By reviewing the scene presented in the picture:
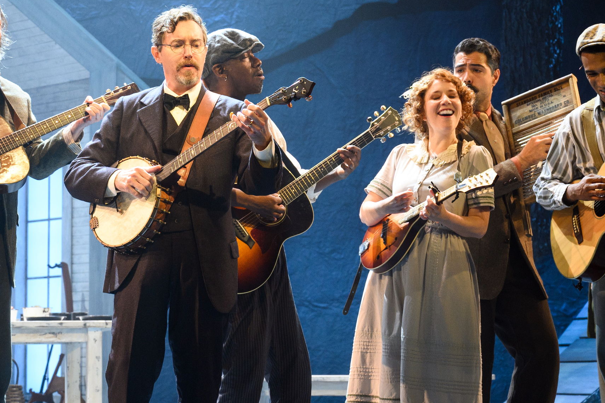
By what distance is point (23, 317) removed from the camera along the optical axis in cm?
636

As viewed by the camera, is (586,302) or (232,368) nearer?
(232,368)

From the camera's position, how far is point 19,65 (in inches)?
379

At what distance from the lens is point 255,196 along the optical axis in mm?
3852

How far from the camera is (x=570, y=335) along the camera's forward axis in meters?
7.71

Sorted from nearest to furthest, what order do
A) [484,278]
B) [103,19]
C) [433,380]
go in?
[433,380] → [484,278] → [103,19]

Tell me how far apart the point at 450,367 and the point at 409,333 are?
6.8 inches

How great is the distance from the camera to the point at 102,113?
3513 mm

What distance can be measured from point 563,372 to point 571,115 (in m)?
3.75

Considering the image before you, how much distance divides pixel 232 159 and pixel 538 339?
60.0 inches

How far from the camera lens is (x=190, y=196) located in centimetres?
302

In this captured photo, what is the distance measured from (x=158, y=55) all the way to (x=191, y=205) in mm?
547

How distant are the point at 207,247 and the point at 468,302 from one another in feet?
2.92

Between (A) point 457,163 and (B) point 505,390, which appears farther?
(B) point 505,390

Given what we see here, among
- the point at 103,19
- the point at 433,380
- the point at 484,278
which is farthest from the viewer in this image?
the point at 103,19

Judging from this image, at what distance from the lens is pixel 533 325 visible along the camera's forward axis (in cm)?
380

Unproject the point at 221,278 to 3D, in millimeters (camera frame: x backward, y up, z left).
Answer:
(-2986, -243, 252)

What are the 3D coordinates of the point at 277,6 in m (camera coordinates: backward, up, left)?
(-9.20, 1.89, 0.24)

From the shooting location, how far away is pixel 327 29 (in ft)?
30.7

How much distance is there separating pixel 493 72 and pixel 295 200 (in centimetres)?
100

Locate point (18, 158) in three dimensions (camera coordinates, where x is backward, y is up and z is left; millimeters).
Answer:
(-3655, 164, 1081)

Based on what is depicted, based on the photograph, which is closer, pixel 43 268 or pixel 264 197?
pixel 264 197

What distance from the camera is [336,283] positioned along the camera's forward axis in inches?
354
